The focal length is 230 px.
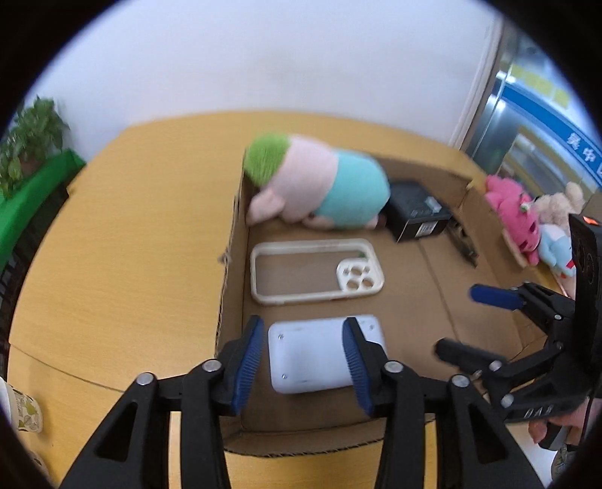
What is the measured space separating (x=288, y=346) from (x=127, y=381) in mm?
175

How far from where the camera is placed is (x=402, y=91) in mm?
591

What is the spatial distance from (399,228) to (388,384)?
0.266m

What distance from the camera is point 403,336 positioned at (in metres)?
0.228

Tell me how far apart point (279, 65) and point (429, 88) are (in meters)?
0.531

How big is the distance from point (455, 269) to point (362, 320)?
0.671 ft

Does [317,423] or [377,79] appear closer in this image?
[317,423]

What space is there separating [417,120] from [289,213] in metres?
0.780

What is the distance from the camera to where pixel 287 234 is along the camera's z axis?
0.956 feet

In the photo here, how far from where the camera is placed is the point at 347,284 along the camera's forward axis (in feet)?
0.844

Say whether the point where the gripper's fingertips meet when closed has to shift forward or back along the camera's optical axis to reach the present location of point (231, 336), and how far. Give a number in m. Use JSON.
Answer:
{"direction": "forward", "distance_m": 0.031}

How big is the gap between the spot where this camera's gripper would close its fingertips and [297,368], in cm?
7.0

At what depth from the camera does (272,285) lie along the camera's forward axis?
0.244 meters

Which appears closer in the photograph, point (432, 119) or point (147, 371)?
point (147, 371)

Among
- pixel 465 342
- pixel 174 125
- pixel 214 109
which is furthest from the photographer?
pixel 214 109

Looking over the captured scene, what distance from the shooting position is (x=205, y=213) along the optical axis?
30.4 cm

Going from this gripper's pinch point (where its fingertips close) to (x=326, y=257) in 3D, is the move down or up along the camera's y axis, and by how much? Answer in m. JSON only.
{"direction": "up", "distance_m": 0.038}

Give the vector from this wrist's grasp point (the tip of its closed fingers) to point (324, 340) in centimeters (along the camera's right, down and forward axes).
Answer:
(2.0, 3.5, 6.1)

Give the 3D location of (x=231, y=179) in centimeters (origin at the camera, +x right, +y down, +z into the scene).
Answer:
(-12.1, -13.6, 36.1)

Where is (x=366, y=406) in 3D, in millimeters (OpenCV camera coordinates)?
(22, 50, 65)

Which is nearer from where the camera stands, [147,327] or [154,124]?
[147,327]

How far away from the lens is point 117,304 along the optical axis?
0.204 metres

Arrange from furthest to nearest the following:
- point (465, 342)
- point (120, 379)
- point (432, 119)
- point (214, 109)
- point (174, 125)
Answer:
point (432, 119)
point (214, 109)
point (174, 125)
point (465, 342)
point (120, 379)

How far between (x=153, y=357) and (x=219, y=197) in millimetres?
244

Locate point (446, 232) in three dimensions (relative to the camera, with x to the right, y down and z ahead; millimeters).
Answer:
(253, -48, 348)

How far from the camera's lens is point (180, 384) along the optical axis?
68 mm

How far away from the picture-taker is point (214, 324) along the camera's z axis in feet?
0.699
